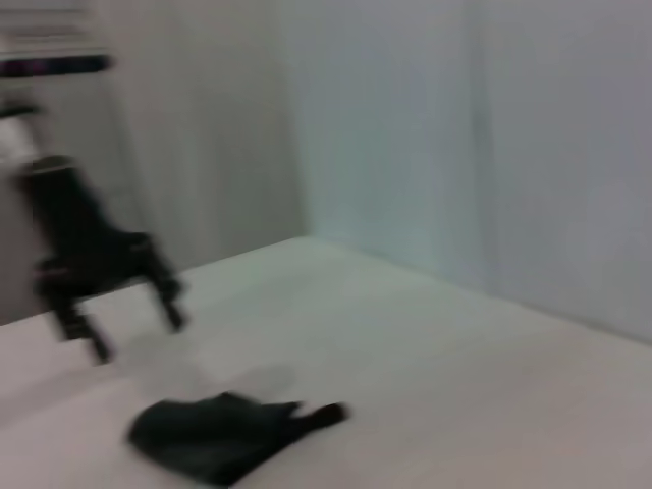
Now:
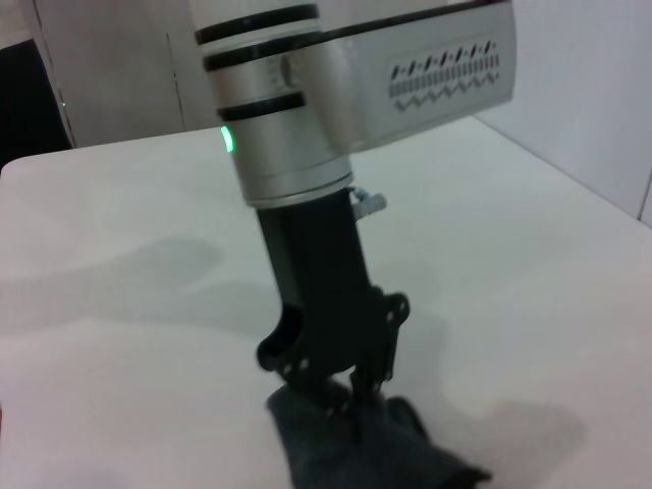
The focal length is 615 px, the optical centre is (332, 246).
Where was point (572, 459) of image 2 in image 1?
[468, 468]
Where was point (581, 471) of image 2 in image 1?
[477, 473]
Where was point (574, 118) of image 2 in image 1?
[404, 227]
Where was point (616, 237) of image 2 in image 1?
[460, 308]
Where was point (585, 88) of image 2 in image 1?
[405, 202]
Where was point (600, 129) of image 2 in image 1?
[425, 231]
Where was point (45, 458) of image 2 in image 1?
out of view
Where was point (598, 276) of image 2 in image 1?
[454, 337]
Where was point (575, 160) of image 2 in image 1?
[414, 260]
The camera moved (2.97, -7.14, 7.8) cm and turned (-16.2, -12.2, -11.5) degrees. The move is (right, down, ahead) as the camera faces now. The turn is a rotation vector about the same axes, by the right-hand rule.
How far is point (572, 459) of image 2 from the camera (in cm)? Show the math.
In image 1: (468, 468)
Lens distortion: small
Corrected for the turn = (468, 468) rotated by (16.2, 12.2, 11.5) degrees = (569, 329)
Disparity in y = 329 − 459 = -130 px
Pixels from centre = 329 − 246 = 83 px
Depth = (focal length × move down − pixels from centre × move ahead) / disparity = (615 × (-7.14) − 83 × 7.8) / (-130) = (-4391.1 − 647.4) / (-130) = -5038.5 / (-130) = 38.8 cm
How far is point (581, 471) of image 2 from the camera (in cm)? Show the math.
In image 1: (477, 473)
Lens distortion: small
Corrected for the turn = (477, 473) rotated by (16.2, 12.2, 11.5) degrees = (577, 336)
Disparity in y = 336 − 471 = -135 px
Pixels from centre = 336 − 246 = 90 px
Depth = (focal length × move down − pixels from centre × move ahead) / disparity = (615 × (-7.14) − 90 × 7.8) / (-135) = (-4391.1 − 702) / (-135) = -5093.1 / (-135) = 37.7 cm
